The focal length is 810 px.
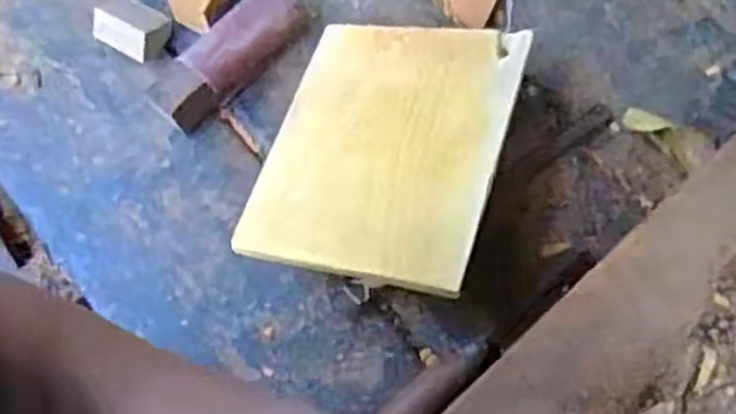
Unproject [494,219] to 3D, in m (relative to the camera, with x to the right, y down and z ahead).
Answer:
(0.110, 0.011, 0.707)

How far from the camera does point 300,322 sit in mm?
679

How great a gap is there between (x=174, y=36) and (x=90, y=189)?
0.16m

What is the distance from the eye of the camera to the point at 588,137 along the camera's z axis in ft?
2.40

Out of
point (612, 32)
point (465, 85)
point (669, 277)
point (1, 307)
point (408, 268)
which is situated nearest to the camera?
point (1, 307)

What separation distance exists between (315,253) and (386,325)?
0.11m

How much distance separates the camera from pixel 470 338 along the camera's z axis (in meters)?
0.66

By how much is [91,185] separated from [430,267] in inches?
13.14

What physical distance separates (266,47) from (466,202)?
25.0cm

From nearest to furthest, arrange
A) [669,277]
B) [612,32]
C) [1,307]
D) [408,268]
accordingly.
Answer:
[1,307] → [669,277] → [408,268] → [612,32]

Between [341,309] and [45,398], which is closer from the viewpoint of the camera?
[45,398]

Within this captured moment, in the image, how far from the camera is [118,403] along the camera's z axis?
0.36 meters

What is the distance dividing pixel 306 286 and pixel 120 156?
21.5cm

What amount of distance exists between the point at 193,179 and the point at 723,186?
17.00 inches

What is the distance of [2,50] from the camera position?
0.77 m

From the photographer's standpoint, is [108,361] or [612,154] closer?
[108,361]

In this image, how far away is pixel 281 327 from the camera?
0.68 metres

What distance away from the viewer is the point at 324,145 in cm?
66.1

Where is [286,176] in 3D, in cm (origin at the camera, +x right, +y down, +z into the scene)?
(-6.6, -2.5, 65.0)

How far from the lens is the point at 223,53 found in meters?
0.72

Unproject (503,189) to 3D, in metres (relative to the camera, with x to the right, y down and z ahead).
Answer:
(0.120, -0.016, 0.721)

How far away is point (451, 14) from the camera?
779mm

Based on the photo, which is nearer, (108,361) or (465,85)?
(108,361)
